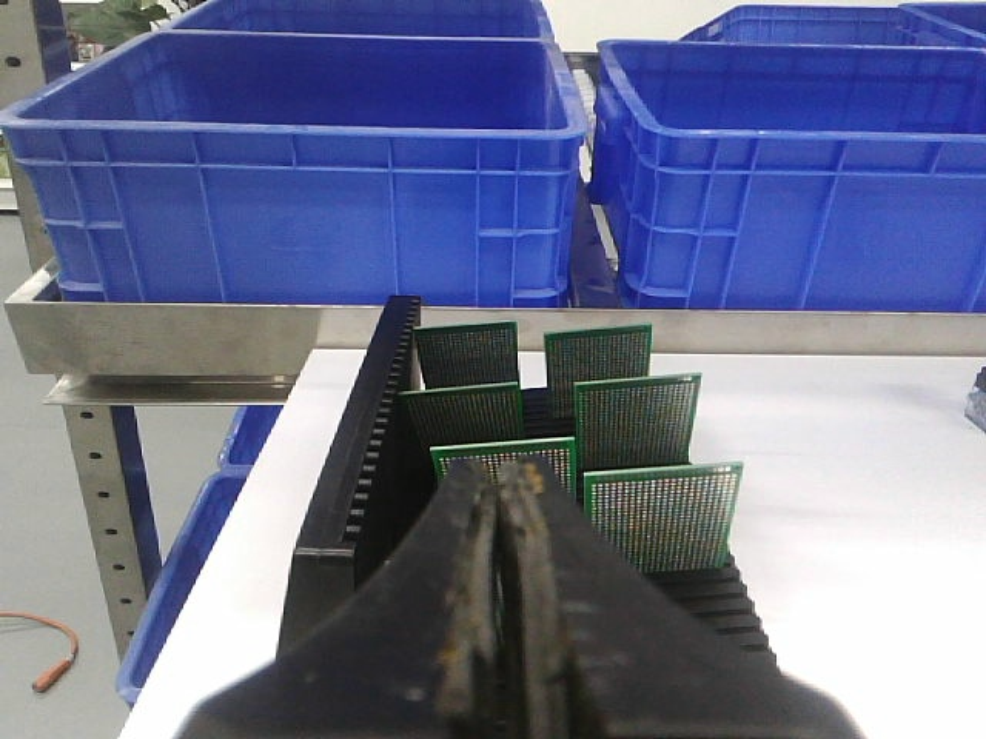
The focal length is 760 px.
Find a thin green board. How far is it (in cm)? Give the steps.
Pixel: (613, 353)
Opposite edges: (547, 375), (648, 366)
Apparent size = sqrt((648 - 547)^2 + (375 - 366)^2) = 101 px
Actual size: about 5.6 cm
Distance from the camera = focal length * actual size / apparent size = 760 * 5.6 / 101 = 42.1 cm
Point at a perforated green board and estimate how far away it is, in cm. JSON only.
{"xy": [666, 516], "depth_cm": 30.8}
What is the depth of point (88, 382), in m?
0.64
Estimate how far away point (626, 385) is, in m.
0.36
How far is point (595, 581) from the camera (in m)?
0.08
